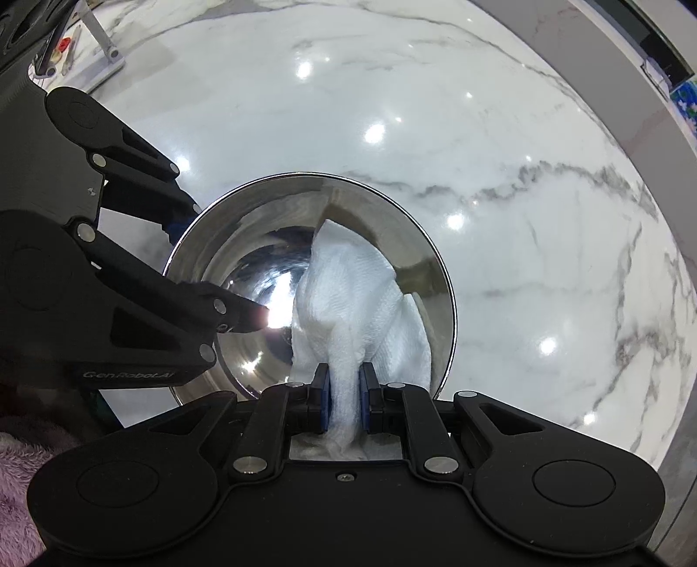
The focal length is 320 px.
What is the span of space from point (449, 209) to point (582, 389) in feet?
0.618

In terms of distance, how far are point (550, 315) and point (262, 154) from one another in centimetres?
24.7

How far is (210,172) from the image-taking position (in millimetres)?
202

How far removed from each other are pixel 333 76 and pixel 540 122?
0.681 feet

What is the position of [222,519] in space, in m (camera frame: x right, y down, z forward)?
(-0.020, 0.037, 0.041)

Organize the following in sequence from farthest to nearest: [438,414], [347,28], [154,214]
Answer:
1. [347,28]
2. [154,214]
3. [438,414]

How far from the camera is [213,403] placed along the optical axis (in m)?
0.083

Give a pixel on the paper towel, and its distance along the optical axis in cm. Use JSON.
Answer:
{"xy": [349, 288], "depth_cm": 14.8}

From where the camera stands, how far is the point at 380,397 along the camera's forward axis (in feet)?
0.337

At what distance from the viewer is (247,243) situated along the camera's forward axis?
14.6 cm

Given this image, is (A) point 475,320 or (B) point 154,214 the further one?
(A) point 475,320

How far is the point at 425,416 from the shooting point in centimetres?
7.8

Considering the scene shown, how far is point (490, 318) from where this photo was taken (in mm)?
212

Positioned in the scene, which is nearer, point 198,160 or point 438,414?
point 438,414

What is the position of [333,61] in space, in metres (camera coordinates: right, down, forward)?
(-0.012, -0.201, 0.231)

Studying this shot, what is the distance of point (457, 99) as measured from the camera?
241 mm

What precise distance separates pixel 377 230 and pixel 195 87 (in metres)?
0.210

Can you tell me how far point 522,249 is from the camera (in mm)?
224
